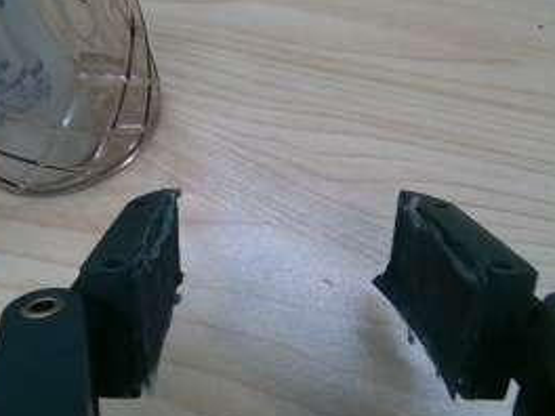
the spot at 507,240 vs the mug seen at 3,74 depth delta (centimeters) = 2.9
the spot at 118,22 z distance from camera (centimeters) = 11.6
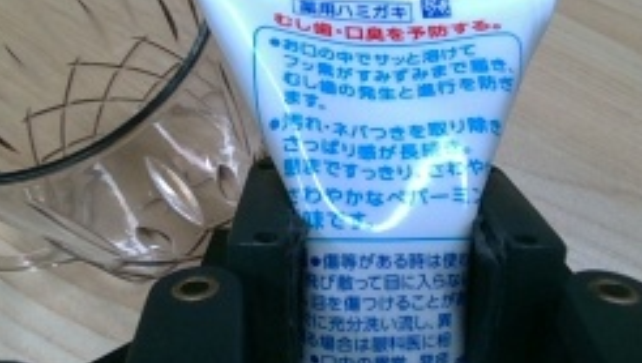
the spot at 559,152 vs the white plastic tube seen at 379,168 depth delta (centimeters) = 11.6
the spot at 591,197 z distance from camera (centimeters) = 19.2
